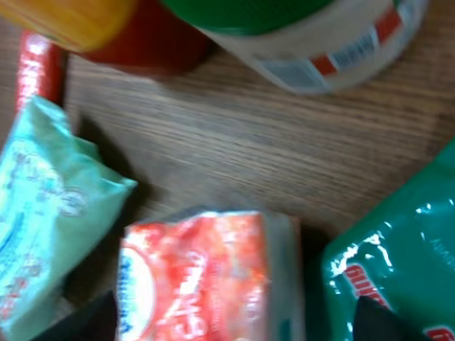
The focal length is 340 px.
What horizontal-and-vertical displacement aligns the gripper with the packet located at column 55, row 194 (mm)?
84 to the left, then 3 up
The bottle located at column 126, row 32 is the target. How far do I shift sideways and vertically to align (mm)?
37 to the left, then 71 up
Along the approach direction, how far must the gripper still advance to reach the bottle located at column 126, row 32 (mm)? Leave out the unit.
54
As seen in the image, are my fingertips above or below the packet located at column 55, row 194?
below
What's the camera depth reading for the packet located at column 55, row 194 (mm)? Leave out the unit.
158
